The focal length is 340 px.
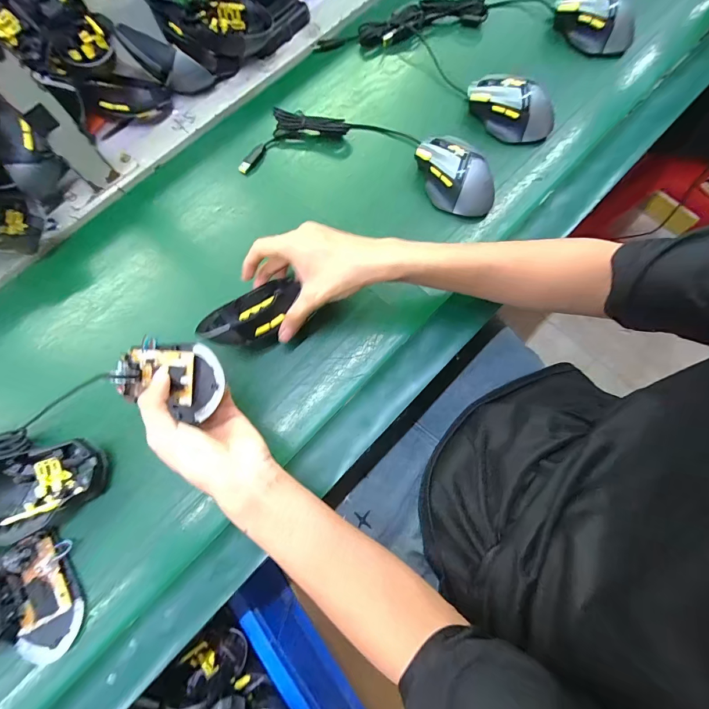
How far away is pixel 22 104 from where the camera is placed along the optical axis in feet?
1.083

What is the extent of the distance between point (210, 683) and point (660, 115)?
0.990 m

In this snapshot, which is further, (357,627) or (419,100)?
(419,100)

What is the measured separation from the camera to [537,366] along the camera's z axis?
0.495 meters

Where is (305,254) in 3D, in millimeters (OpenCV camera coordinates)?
(-45, -92, 316)

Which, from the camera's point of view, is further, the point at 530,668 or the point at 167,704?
the point at 167,704

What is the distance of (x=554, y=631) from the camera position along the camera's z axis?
251 mm

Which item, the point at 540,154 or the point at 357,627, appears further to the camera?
the point at 540,154

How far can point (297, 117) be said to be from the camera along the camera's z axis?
452mm

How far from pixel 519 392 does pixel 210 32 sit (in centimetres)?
60.3

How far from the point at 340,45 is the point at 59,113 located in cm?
38.0

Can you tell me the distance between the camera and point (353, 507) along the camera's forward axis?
0.443m

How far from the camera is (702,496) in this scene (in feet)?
0.671

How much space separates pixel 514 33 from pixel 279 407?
639mm

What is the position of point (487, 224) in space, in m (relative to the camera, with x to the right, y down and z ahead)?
(0.169, -0.164, 0.438)

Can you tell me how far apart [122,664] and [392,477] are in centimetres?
32.4

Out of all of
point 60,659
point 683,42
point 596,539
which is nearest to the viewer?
point 596,539

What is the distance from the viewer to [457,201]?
0.422m

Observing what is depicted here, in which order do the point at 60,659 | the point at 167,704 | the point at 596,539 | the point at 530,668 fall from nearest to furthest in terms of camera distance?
1. the point at 530,668
2. the point at 596,539
3. the point at 60,659
4. the point at 167,704

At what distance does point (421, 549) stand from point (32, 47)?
28.55 inches

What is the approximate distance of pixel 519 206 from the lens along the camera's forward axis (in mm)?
444

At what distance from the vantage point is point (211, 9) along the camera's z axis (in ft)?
1.484

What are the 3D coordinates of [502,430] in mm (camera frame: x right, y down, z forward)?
(160, 83, 371)
